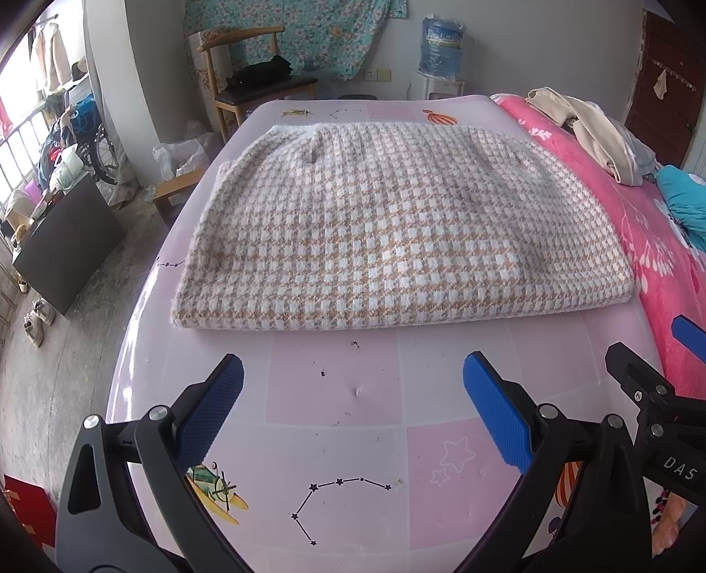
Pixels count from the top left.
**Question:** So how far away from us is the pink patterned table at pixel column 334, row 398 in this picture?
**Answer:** 182 mm

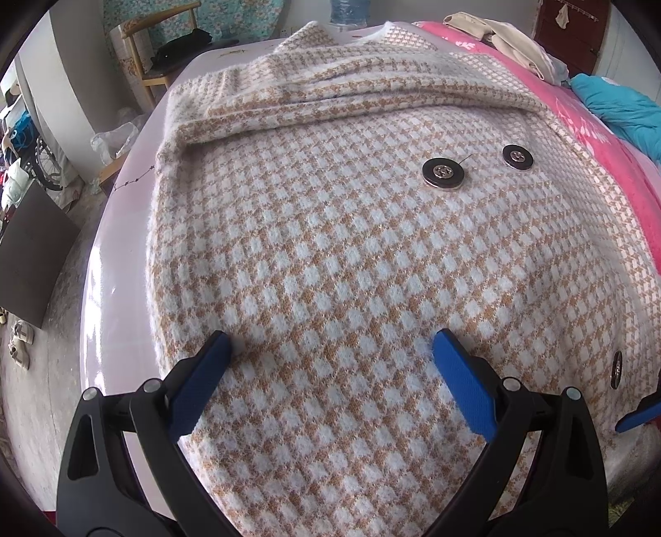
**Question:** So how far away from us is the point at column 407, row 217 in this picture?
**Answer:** 130 mm

